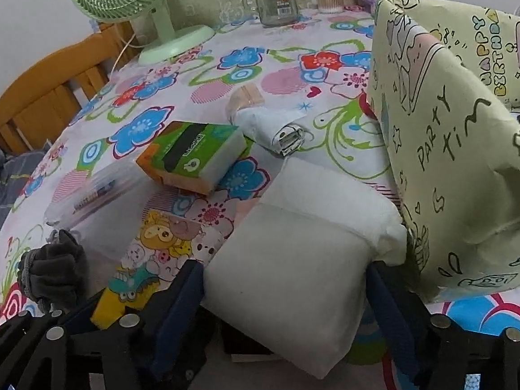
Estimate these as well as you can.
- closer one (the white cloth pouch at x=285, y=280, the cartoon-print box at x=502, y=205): The cartoon-print box
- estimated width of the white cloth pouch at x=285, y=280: 2.4 inches
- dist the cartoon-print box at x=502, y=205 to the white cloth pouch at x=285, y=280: 3.1 inches
